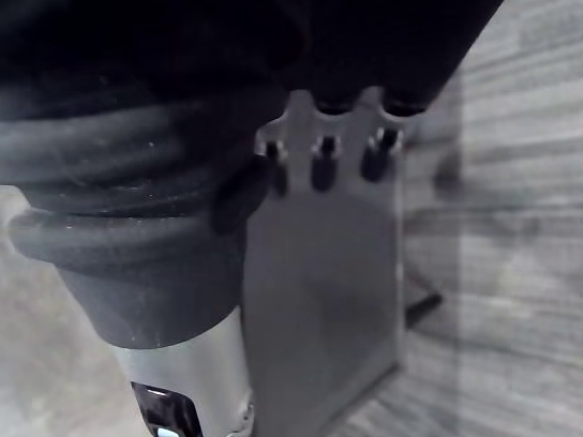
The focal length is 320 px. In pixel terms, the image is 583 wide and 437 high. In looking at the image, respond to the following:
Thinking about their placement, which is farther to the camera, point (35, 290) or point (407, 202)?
point (407, 202)

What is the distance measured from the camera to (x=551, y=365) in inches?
19.55

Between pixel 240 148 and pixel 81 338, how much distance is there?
0.732ft

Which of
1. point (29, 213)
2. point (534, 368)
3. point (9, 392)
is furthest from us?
point (534, 368)

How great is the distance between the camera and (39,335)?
0.200 m

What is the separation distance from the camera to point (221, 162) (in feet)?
0.192

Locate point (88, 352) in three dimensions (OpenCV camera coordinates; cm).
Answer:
(-13.8, 9.1, 21.8)

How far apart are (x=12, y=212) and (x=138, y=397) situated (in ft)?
0.580

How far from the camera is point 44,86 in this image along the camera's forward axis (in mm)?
43

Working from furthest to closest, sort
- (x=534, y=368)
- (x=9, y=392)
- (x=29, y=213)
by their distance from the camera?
1. (x=534, y=368)
2. (x=9, y=392)
3. (x=29, y=213)

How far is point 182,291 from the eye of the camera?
65 mm

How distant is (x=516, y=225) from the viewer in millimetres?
510

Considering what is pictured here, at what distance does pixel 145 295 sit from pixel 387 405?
0.804 metres

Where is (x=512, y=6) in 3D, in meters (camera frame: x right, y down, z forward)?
(0.333, -0.318, 0.474)

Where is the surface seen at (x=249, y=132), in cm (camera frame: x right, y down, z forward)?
(-0.8, -1.6, 6.1)

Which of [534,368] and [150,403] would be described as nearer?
[150,403]

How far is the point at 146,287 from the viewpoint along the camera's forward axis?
0.205ft

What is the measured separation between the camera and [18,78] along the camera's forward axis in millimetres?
42

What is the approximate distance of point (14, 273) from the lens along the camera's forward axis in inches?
7.56

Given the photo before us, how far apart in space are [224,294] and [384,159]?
0.140 meters

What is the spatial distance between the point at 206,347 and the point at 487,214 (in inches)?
22.89

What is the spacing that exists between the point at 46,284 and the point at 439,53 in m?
0.241

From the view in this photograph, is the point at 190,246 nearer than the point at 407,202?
Yes
